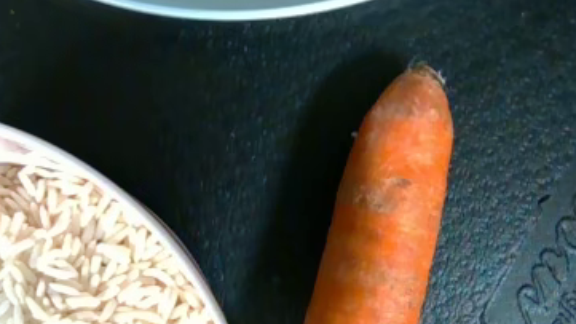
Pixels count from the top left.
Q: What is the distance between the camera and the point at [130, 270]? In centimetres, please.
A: 10.7
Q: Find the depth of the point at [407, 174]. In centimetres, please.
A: 10.5
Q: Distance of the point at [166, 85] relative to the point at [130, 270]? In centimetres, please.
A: 4.5
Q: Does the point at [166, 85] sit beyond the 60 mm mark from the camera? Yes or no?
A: yes
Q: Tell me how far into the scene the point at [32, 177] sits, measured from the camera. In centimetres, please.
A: 10.7
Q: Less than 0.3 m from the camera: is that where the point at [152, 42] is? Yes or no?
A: yes
